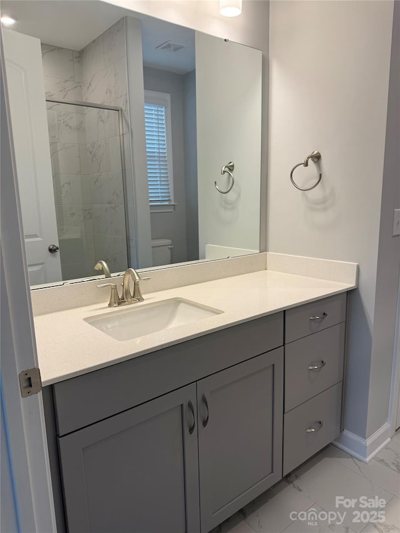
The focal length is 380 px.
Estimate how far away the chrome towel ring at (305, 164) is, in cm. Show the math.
Endpoints: (311, 152), (311, 190)
Actual size ~ 18.7 cm
Apparent size = 190 - 152 = 38 px
Depth = focal length * actual size / apparent size = 380 * 18.7 / 38 = 187.0 cm
